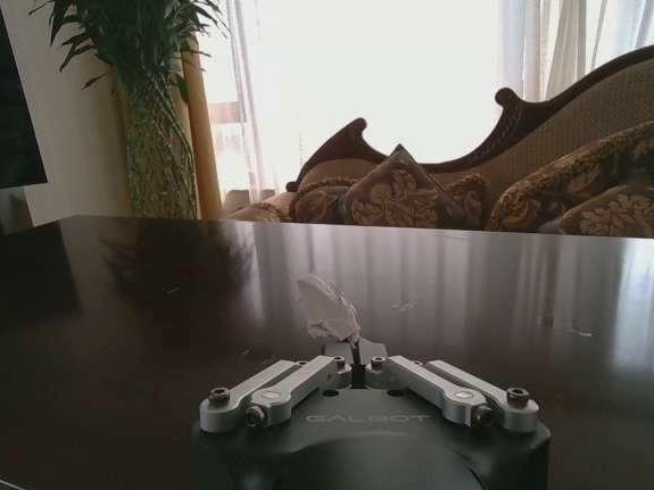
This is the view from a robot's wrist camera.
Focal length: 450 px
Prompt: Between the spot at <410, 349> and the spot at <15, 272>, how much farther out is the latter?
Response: Approx. 8.2 in

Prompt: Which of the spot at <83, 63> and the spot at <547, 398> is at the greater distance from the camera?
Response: The spot at <83, 63>

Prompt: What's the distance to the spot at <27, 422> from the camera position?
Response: Approx. 9.8 in

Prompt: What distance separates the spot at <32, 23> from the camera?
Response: Approx. 88.5 in

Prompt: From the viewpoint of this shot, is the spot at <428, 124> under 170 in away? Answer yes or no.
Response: Yes

